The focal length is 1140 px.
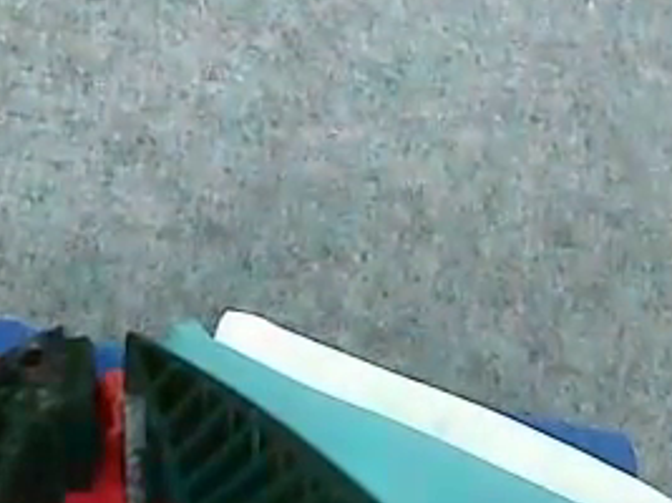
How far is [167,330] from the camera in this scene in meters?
0.301

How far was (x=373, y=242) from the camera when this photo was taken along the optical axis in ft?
1.084

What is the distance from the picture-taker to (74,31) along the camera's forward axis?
0.306 m

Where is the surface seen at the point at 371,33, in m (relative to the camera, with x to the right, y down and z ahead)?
(0.010, -0.064, 0.340)

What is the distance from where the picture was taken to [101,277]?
29.8cm

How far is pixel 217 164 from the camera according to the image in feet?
1.035

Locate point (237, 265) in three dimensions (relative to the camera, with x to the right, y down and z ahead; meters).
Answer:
(-0.027, 0.004, 0.313)

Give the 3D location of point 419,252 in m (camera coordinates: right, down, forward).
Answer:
(0.024, 0.000, 0.335)

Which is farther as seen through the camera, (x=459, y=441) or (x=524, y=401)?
(x=524, y=401)

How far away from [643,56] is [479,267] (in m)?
0.091

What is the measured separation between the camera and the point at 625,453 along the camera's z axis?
1.090 feet

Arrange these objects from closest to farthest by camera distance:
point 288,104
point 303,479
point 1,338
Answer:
1. point 303,479
2. point 1,338
3. point 288,104

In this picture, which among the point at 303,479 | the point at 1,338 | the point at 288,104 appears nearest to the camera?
the point at 303,479

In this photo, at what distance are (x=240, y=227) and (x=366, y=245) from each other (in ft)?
0.124

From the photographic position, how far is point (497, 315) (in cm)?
34.2

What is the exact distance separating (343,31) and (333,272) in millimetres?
72

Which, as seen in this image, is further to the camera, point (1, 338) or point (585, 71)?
point (585, 71)

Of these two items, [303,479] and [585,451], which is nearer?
[303,479]

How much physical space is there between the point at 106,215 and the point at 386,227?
0.081 meters

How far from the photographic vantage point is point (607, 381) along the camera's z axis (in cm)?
35.2

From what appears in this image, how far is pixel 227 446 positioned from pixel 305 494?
0.043ft

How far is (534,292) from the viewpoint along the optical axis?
1.141ft

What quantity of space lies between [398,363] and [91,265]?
91 millimetres
